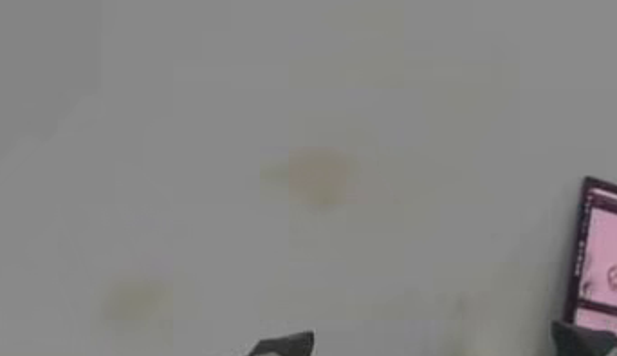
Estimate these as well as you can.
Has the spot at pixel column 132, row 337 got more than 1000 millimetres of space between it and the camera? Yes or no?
no
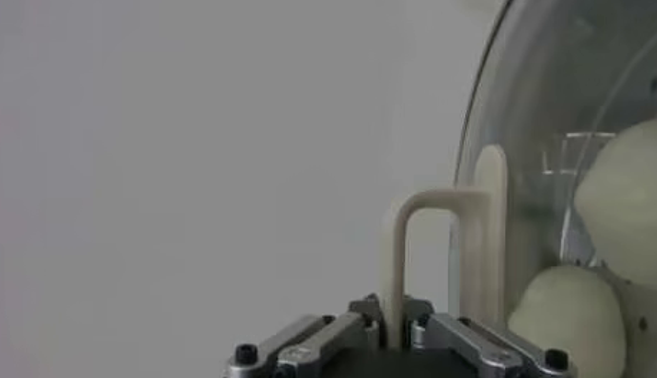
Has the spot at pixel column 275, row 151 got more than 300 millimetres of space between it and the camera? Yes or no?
yes
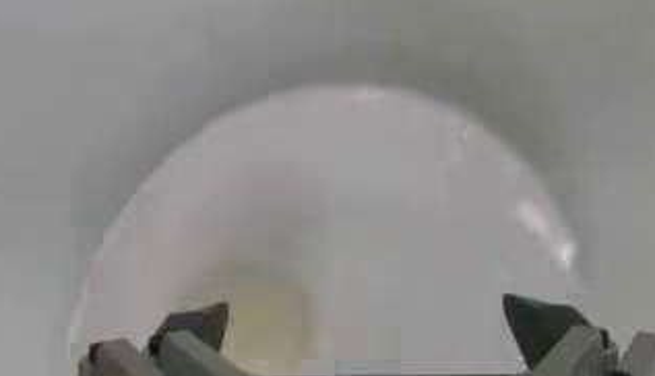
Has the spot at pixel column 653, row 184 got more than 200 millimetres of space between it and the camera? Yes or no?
yes
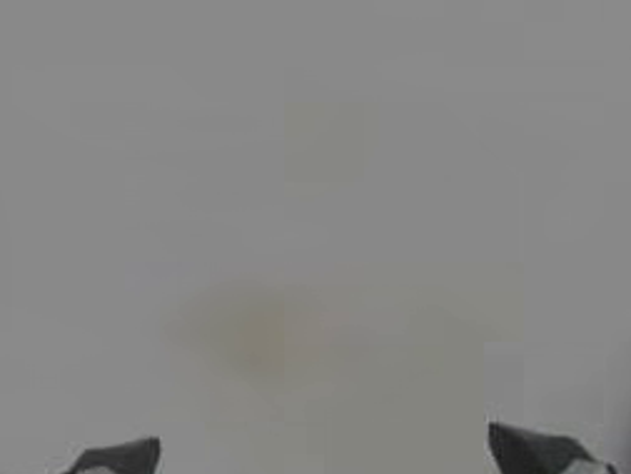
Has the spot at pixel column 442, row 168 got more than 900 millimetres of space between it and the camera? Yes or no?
no
